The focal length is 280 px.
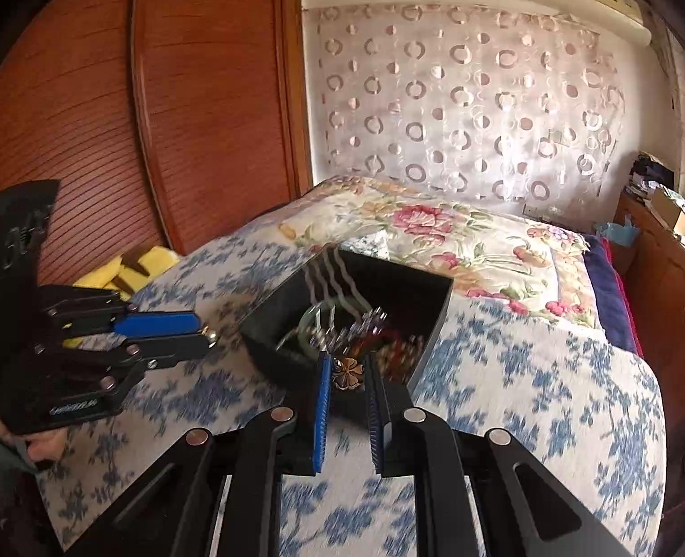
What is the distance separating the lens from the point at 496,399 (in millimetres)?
181

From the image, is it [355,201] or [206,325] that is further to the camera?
[355,201]

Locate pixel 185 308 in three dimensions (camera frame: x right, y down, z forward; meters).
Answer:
(-0.192, 0.034, 0.298)

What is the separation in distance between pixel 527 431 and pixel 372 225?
0.97 metres

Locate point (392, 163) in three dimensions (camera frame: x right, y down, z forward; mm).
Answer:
(379, -884, 1983)

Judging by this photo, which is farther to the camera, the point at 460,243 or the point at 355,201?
the point at 355,201

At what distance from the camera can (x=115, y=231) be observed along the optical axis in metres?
0.65

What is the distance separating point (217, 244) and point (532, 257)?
0.99 metres

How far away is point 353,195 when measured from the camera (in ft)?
4.16

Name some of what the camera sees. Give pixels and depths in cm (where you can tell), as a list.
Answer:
- wooden wardrobe (124, 124)
- yellow plush toy (138, 264): 54.2 cm
- black box (277, 318): 22.8 cm

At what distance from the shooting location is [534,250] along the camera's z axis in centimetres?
88.3

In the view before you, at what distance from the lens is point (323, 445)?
7.4 cm

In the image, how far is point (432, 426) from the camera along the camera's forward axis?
69mm

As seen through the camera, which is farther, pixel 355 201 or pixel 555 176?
pixel 555 176

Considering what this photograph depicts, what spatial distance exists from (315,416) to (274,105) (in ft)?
4.36

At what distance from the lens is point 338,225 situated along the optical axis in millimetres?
1063

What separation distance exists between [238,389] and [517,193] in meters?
2.06

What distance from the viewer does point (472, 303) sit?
0.27 m
